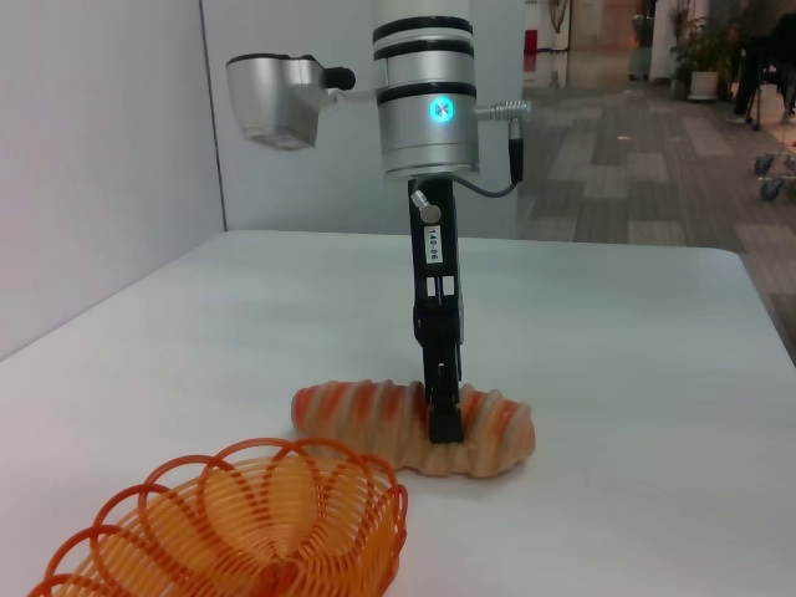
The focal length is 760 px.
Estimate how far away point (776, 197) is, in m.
2.939
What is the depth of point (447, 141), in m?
0.356
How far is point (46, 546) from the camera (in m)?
0.378
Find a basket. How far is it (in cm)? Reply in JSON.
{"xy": [286, 522], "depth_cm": 36.5}
